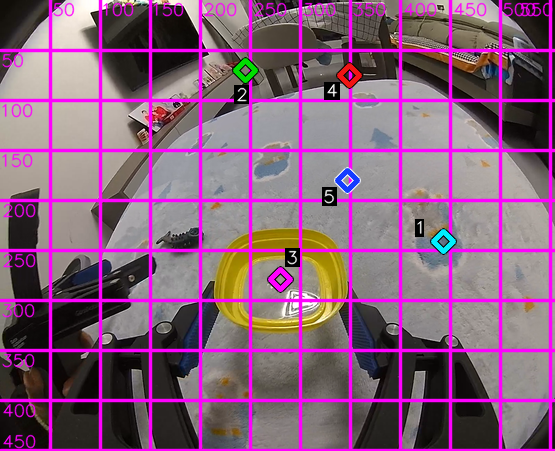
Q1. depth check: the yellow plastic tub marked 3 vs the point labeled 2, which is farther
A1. Between the yellow plastic tub marked 3 and the point labeled 2, the object deeper in the scene is the point labeled 2.

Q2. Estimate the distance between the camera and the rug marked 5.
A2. The camera is separated from the rug marked 5 by 20.9 cm.

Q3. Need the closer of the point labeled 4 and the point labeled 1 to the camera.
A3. Comparing the point labeled 4 and the point labeled 1, the smaller distance from the camera belongs to the point labeled 1.

